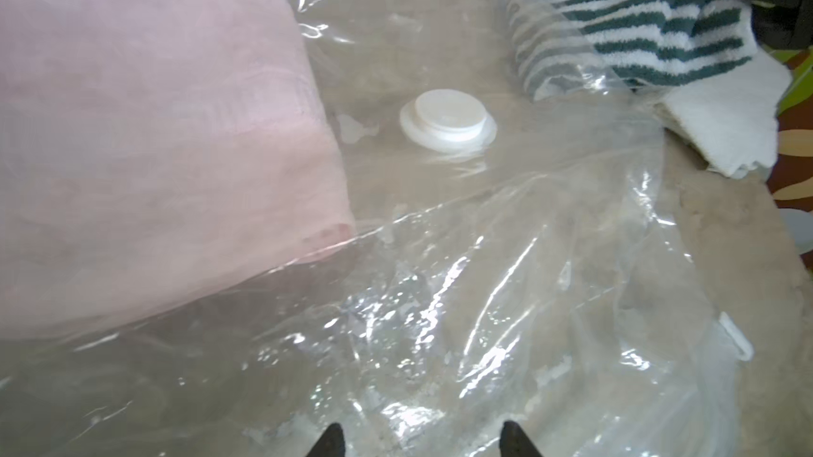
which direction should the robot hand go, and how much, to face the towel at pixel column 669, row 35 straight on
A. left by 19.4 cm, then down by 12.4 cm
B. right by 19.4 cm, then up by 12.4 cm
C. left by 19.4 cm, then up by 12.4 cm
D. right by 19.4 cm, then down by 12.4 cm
B. right by 19.4 cm, then up by 12.4 cm

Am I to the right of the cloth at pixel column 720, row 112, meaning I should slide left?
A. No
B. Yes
A. No

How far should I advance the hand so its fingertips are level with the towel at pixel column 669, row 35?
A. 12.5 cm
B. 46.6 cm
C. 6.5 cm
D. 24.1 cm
D. 24.1 cm

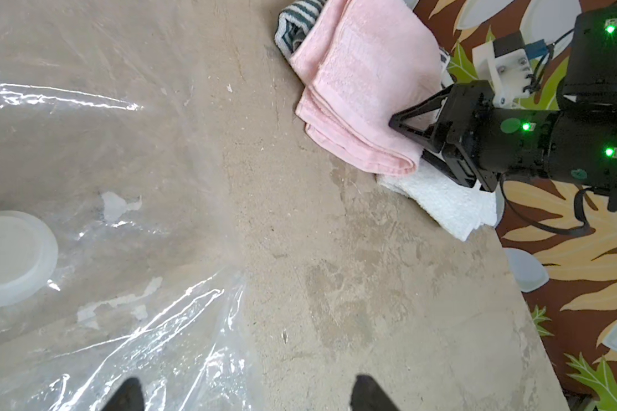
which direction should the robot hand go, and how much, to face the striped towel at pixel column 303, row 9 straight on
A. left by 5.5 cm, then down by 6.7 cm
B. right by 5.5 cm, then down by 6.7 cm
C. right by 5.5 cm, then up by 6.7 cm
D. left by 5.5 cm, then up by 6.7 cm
C. right by 5.5 cm, then up by 6.7 cm

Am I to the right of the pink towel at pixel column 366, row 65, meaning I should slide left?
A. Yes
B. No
B. No

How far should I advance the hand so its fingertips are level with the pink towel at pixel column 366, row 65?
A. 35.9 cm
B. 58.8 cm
A. 35.9 cm

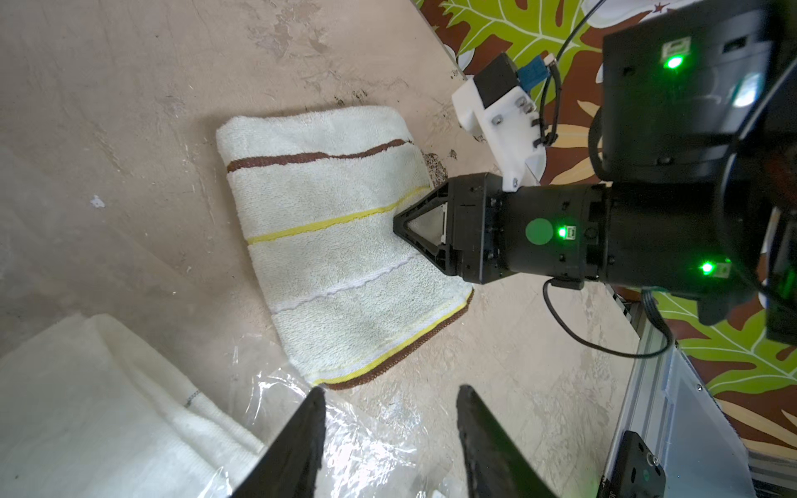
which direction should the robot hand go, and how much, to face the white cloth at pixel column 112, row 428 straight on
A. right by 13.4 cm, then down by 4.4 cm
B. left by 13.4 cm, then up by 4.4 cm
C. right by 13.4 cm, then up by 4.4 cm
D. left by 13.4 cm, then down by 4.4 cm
D. left by 13.4 cm, then down by 4.4 cm

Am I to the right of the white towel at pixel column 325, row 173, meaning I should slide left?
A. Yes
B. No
A. Yes

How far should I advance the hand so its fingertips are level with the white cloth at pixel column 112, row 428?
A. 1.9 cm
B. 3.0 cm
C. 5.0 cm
A. 1.9 cm

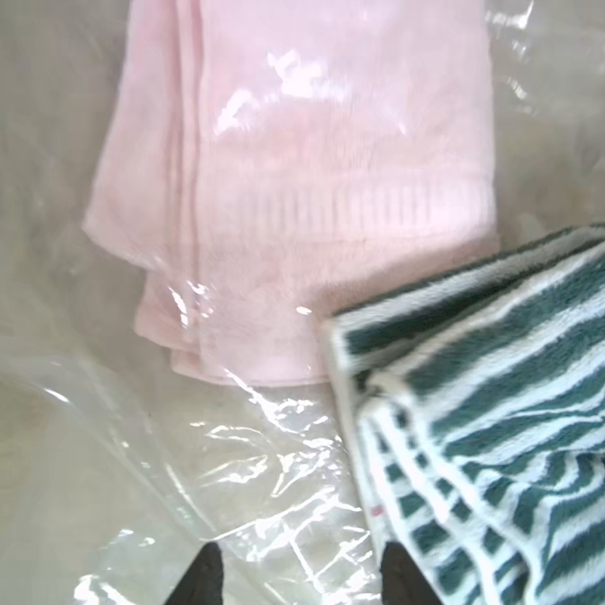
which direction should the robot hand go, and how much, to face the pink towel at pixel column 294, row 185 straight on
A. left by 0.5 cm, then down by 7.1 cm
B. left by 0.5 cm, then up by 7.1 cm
B. left by 0.5 cm, then up by 7.1 cm

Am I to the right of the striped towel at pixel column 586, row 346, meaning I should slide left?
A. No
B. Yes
A. No

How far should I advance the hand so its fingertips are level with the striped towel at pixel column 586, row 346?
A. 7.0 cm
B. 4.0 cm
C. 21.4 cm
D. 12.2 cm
A. 7.0 cm

